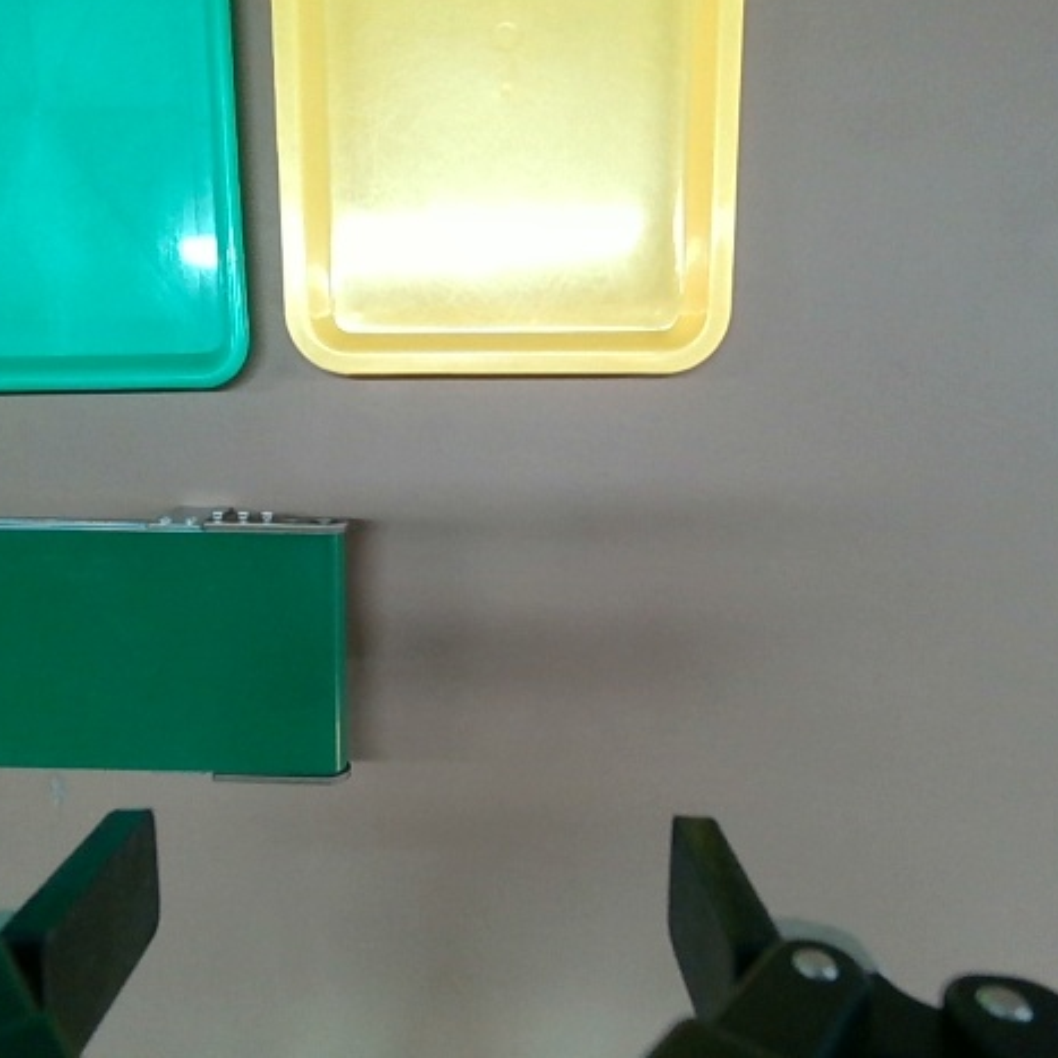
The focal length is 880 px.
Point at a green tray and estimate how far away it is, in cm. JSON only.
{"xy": [23, 130], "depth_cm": 52.9}
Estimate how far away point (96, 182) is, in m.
0.53
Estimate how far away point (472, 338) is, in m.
0.54
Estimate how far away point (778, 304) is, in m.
0.54
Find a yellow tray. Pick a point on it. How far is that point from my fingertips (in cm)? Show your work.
Where the fingertips would meet: pixel (421, 837), depth: about 16.4 cm
Yellow tray: pixel (506, 146), depth: about 52.4 cm
Forward = object depth - fingertip depth = 52.4 - 16.4 = 36.0 cm
Right of the fingertips: about 2.7 cm
Down from the fingertips: about -28.3 cm
Straight-line distance = sqrt(forward^2 + right^2 + down^2) = sqrt(36.0^2 + 2.7^2 + (-28.3)^2) = 45.9 cm
